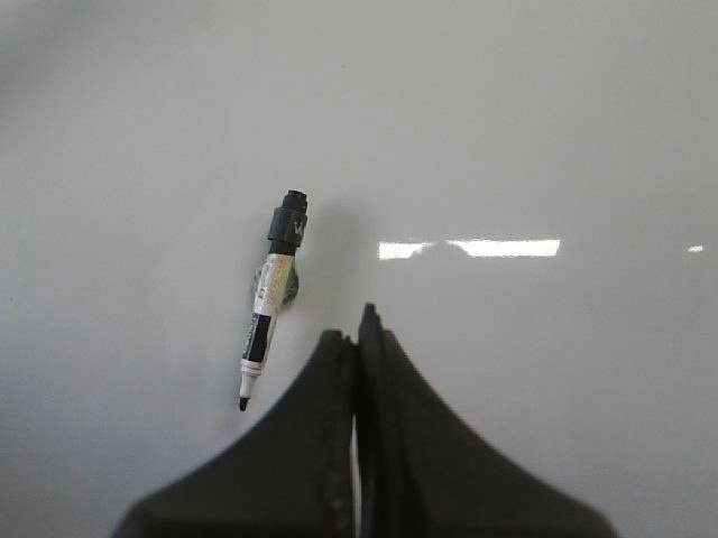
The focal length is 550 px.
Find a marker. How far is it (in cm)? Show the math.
Position in the image: (287, 224)
Endpoints: (240, 407), (297, 192)
Apparent span = sqrt((297 - 240)^2 + (407 - 192)^2) = 222 px
True span ≈ 13.9 cm
Depth = focal length * true span / apparent span = 550 * 13.9 / 222 = 34.4 cm
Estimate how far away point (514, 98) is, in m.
0.385
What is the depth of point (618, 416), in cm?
36.3
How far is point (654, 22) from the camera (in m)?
0.393
